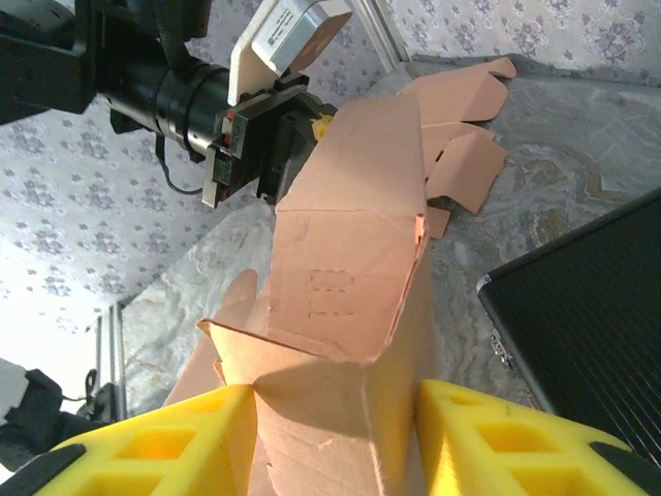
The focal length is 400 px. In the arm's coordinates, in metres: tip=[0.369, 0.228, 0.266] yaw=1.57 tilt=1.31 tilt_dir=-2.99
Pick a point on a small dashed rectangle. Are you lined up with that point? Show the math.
Small dashed rectangle: pixel (328, 295)
Where the gripper would land, going straight down: (336, 401)
Error right in the image ≈ 0.008 m
Error up in the image ≈ 0.015 m
Image right, in the arm's axes = (cos(yaw), sin(yaw)) = (cos(1.57), sin(1.57)) = (0.001, 1.000)
Image up, in the arm's axes = (-sin(yaw), cos(yaw)) = (-1.000, 0.001)
Move = error right * image right + error up * image up = 0.008 * (0.001, 1.000) + 0.015 * (-1.000, 0.001) = (-0.015, 0.008) m
Goal = tip + move = (0.369, 0.228) + (-0.015, 0.008) = (0.354, 0.236) m
Distance to move = sqrt((-0.015)^2 + 0.008^2) = 0.017 m
Lined up (within 0.02 m)? 0.017 < 0.02, so yes
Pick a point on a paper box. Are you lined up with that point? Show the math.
Paper box: pixel (351, 259)
Where the gripper would land, going straight down: (336, 401)
Error right in the image ≈ 0.014 m
Error up in the image ≈ 0.023 m
Image right, in the arm's axes = (cos(yaw), sin(yaw)) = (cos(1.57), sin(1.57)) = (0.001, 1.000)
Image up, in the arm's axes = (-sin(yaw), cos(yaw)) = (-1.000, 0.001)
Move = error right * image right + error up * image up = 0.014 * (0.001, 1.000) + 0.023 * (-1.000, 0.001) = (-0.023, 0.014) m
Goal = tip + move = (0.369, 0.228) + (-0.023, 0.014) = (0.346, 0.242) m
Distance to move = sqrt((-0.023)^2 + 0.014^2) = 0.027 m
Lined up (within 0.02 m)? 0.027 >= 0.02, so no
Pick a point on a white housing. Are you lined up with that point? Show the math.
White housing: pixel (287, 31)
Where the gripper would land, going straight down: (336, 401)
Error right in the image ≈ -0.002 m
Error up in the image ≈ 0.175 m
Image right, in the arm's axes = (cos(yaw), sin(yaw)) = (cos(1.57), sin(1.57)) = (0.001, 1.000)
Image up, in the arm's axes = (-sin(yaw), cos(yaw)) = (-1.000, 0.001)
Move = error right * image right + error up * image up = -0.002 * (0.001, 1.000) + 0.175 * (-1.000, 0.001) = (-0.175, -0.002) m
Goal = tip + move = (0.369, 0.228) + (-0.175, -0.002) = (0.194, 0.226) m
Distance to move = sqrt((-0.175)^2 + (-0.002)^2) = 0.175 m
Lined up (within 0.02 m)? 0.175 >= 0.02, so no
